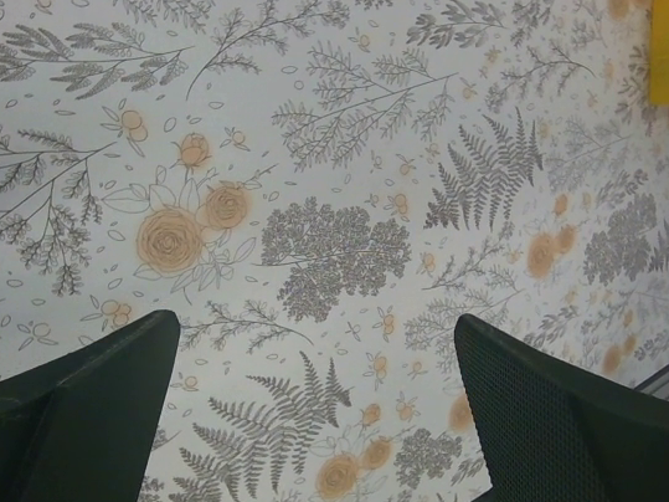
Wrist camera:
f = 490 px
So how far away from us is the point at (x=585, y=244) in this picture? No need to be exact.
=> 53 centimeters
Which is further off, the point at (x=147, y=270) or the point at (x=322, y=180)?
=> The point at (x=322, y=180)
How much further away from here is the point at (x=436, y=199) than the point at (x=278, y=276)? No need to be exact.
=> 7 centimeters
